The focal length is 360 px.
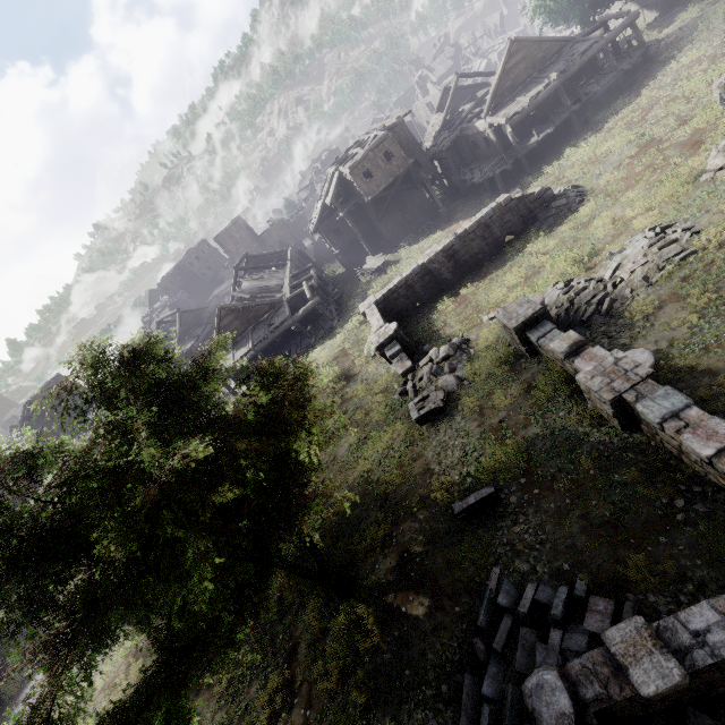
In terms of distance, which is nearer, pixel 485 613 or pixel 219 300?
pixel 485 613

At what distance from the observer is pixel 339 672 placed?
9508mm

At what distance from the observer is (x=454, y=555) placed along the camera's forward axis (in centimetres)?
988

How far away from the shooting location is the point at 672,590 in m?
6.99

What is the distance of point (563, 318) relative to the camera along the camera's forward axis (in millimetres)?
14008

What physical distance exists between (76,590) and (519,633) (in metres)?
8.84

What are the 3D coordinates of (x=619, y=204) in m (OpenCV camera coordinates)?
(12.40, -7.64, 17.52)

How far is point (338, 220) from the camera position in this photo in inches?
1455

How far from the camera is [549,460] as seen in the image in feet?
34.2

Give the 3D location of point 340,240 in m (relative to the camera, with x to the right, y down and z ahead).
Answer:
(-2.31, -12.76, 37.97)

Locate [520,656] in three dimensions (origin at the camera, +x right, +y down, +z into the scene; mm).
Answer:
(3086, 5740, 7078)

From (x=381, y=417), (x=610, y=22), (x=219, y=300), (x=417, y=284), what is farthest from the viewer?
(x=219, y=300)

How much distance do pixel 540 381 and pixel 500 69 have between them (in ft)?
92.0

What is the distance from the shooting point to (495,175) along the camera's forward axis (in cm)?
2827

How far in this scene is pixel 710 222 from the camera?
12.6m

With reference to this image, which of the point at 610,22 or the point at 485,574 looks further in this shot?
the point at 610,22

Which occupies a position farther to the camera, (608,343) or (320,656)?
(608,343)

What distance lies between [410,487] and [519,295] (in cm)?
1023

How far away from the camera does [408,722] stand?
775cm

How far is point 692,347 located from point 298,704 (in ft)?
47.5

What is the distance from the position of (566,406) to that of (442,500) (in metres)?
4.93

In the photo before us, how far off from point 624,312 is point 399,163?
25194 millimetres

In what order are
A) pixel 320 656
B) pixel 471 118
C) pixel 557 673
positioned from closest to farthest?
pixel 557 673
pixel 320 656
pixel 471 118
